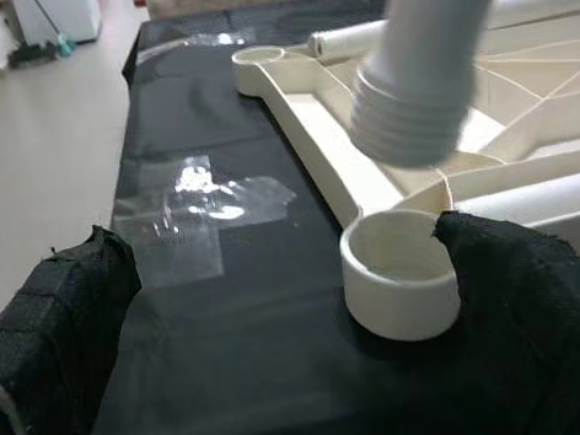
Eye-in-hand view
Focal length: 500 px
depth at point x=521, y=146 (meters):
0.340
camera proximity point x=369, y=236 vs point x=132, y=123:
point x=369, y=236
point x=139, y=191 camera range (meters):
0.370
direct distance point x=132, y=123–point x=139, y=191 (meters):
0.141
